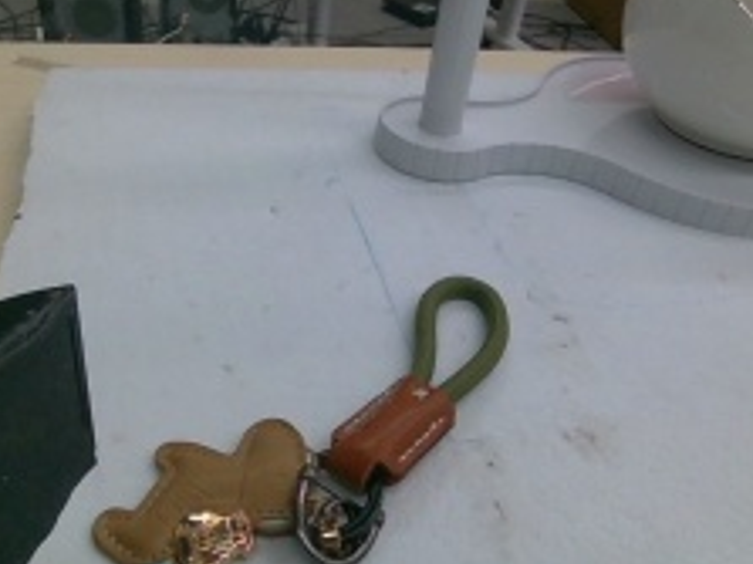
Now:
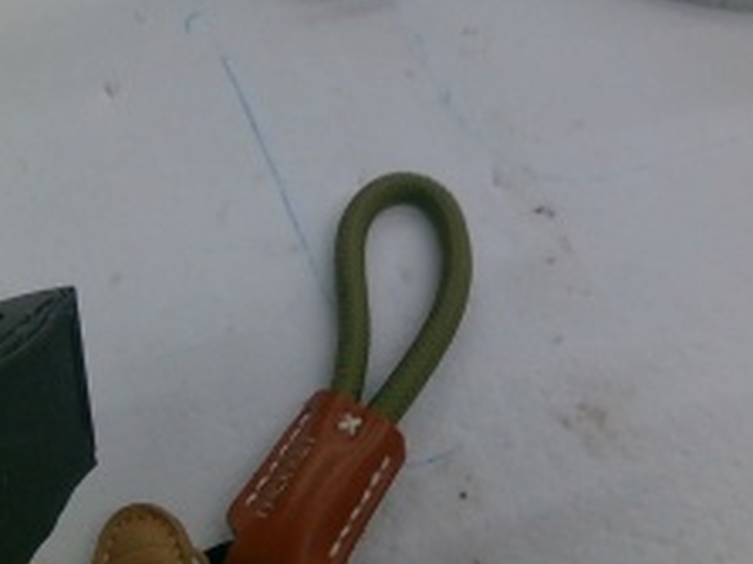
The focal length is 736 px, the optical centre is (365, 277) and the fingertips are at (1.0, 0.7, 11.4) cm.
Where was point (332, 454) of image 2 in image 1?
[407, 406]
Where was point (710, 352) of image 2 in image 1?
[675, 415]
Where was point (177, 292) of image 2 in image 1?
[306, 321]
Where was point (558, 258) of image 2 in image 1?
[569, 345]
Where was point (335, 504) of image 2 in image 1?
[406, 434]
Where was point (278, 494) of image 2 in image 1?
[369, 421]
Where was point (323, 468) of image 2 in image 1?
[400, 412]
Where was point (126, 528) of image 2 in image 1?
[263, 430]
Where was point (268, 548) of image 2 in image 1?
[360, 447]
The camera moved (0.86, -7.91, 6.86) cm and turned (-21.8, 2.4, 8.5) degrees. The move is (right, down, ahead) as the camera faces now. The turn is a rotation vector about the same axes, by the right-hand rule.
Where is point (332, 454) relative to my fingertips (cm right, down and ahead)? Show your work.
Match in image 1: (407, 406)
Lens distortion: small
With the camera's turn undone = (407, 406) rotated by (21.8, -2.4, -8.5) degrees = (374, 118)
Shift in y = 118 - 454 = -336 px
Pixels from centre = 118 - 277 = -159 px
Depth = (focal length * move down - pixels from centre * move ahead) / shift = (736 * (-7.91) - (-159) * 6.86) / (-336) = (-5821.76 - (-1090.74)) / (-336) = -4731.02 / (-336) = 14.1 cm
Right of the camera = (x - centre x) * depth / focal length = (332 - 365) * 14.1 / 736 = -0.6 cm
Down from the camera = (y - centre y) * depth / focal length = (454 - 277) * 14.1 / 736 = 3.4 cm
From the fingertips = (right, down, depth) - fingertips = (-0.6, 3.4, 14.1) - (1.0, 0.7, 11.4) = (-1.6, 2.7, 2.7) cm
Would closing now pinch that exact spot? no
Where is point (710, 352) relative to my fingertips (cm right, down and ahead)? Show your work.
Match in image 1: (675, 415)
Lens distortion: small
With the camera's turn undone = (675, 415) rotated by (21.8, -2.4, -8.5) degrees = (639, 87)
Shift in y = 87 - 352 = -265 px
Pixels from centre = 87 - 277 = -190 px
Depth = (focal length * move down - pixels from centre * move ahead) / shift = (736 * (-7.91) - (-190) * 6.86) / (-265) = (-5821.76 - (-1303.4)) / (-265) = -4518.36 / (-265) = 17.1 cm
Right of the camera = (x - centre x) * depth / focal length = (710 - 365) * 17.1 / 736 = 8.0 cm
Down from the camera = (y - centre y) * depth / focal length = (352 - 277) * 17.1 / 736 = 1.7 cm
From the fingertips = (right, down, depth) - fingertips = (8.0, 1.7, 17.1) - (1.0, 0.7, 11.4) = (7.0, 1.0, 5.7) cm
Would closing now pinch that exact spot? no
